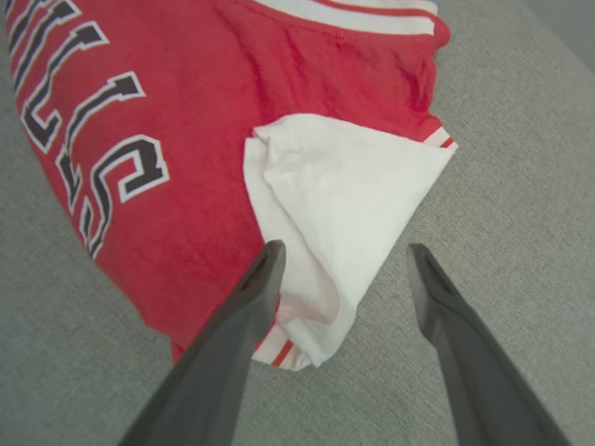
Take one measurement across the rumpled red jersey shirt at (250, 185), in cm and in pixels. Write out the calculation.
Physical size ~ 18.1 cm
Endpoints: (51, 185), (432, 185)
Size in pixels = 432 - 51 = 381 px
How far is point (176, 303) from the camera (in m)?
0.114
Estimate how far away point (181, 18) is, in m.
0.132
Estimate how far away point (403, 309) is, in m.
0.165
